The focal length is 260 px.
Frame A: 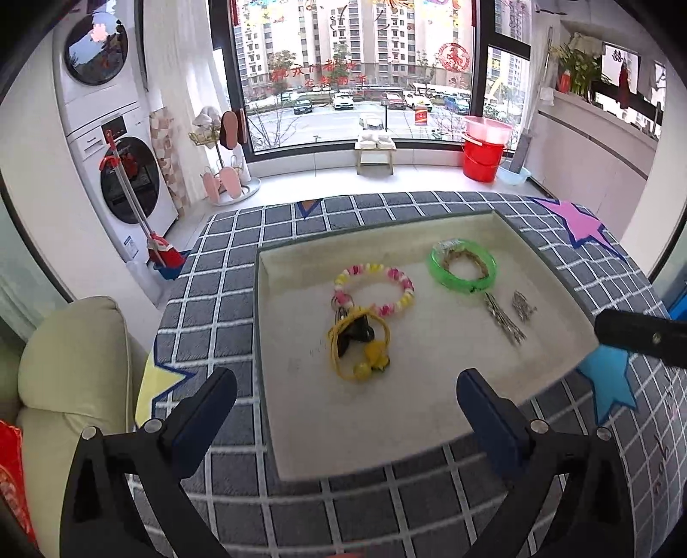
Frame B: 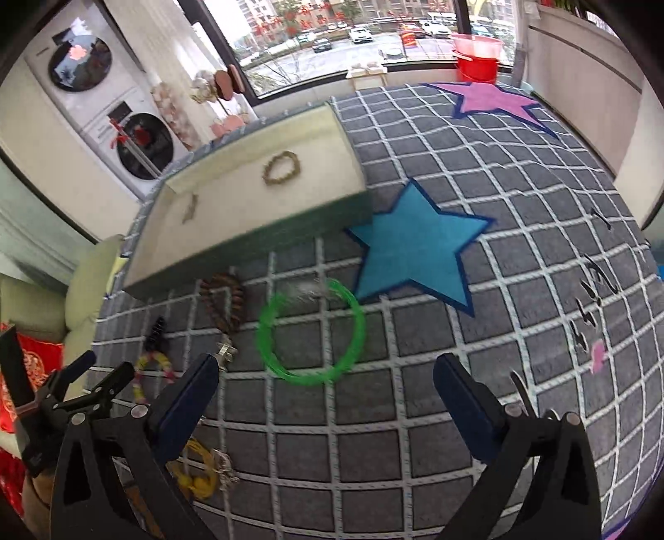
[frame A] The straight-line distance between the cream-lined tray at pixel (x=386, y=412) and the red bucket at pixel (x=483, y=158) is 189.8 centimeters.
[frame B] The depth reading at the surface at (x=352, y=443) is 13.2 centimeters.
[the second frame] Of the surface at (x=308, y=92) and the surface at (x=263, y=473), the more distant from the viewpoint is the surface at (x=308, y=92).
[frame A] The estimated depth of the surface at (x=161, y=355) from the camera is 20.8 centimeters.
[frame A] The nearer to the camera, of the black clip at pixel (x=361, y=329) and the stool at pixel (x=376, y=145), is the black clip.
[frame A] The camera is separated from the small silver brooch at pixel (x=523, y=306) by 21.7 centimeters.
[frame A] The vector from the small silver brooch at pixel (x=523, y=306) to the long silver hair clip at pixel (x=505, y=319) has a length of 2.7 centimeters.
